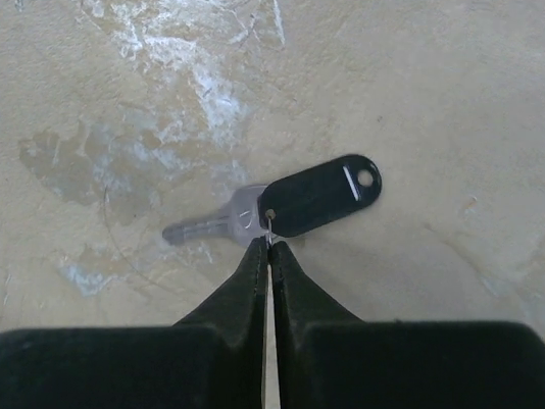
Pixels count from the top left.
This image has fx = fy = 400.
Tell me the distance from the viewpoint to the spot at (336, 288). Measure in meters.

0.171 m, roughly.

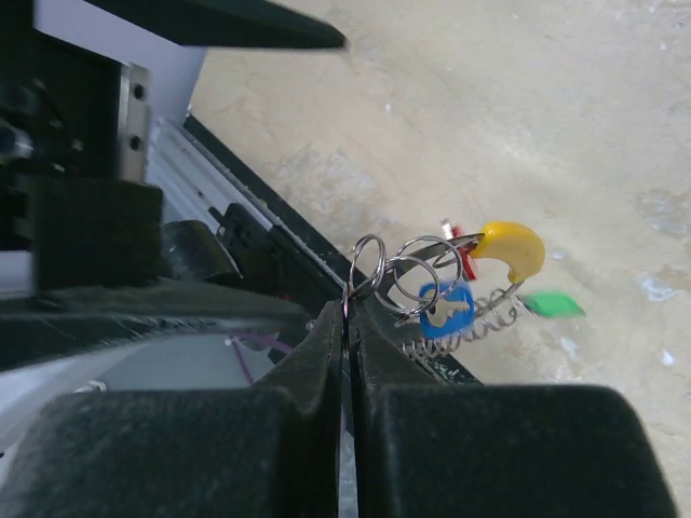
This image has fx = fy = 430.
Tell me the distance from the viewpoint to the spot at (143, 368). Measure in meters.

0.663 m, roughly.

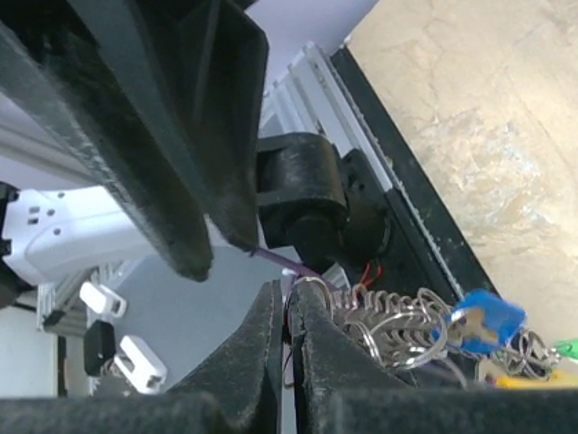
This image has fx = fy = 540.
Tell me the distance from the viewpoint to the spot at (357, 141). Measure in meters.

0.576 m, roughly.

